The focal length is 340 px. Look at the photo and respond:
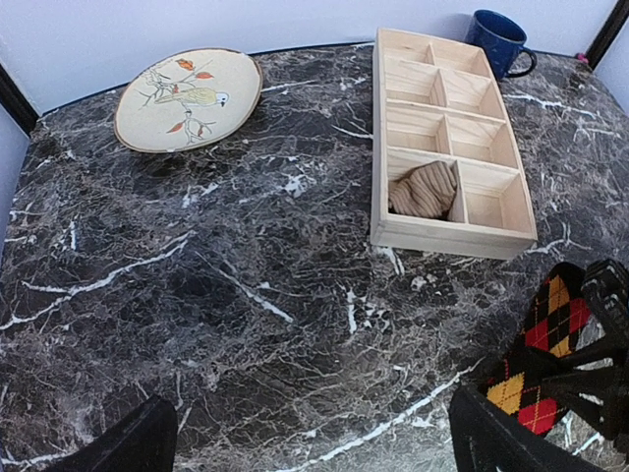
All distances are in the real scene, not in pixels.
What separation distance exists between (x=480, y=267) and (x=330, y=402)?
0.649 feet

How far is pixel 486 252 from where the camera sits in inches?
12.00

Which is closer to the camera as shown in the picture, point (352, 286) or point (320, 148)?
point (352, 286)

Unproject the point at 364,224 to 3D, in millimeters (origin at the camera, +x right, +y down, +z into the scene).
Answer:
(58, -12, 334)

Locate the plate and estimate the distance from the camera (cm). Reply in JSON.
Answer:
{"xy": [187, 98], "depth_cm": 39.6}

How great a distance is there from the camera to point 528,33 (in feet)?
1.556

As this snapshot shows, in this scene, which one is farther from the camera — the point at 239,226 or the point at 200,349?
the point at 239,226

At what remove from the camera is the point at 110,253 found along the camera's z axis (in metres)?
0.321

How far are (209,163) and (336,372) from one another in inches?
10.14

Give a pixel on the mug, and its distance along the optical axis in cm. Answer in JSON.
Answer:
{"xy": [499, 39], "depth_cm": 36.4}

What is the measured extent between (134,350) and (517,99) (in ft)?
1.989

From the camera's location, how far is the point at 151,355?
0.279 metres

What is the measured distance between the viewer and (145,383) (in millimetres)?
267

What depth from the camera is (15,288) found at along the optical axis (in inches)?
11.84

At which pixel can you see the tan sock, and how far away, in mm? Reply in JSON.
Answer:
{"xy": [426, 190], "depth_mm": 309}

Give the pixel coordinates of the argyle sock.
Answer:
(545, 344)

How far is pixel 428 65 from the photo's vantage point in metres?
0.368

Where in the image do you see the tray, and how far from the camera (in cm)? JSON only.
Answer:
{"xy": [452, 236], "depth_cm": 28.6}

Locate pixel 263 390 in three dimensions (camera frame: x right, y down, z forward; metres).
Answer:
(-0.036, 0.132, 0.268)

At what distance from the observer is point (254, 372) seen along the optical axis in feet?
0.903

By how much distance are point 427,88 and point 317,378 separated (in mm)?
371

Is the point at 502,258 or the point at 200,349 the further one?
the point at 502,258
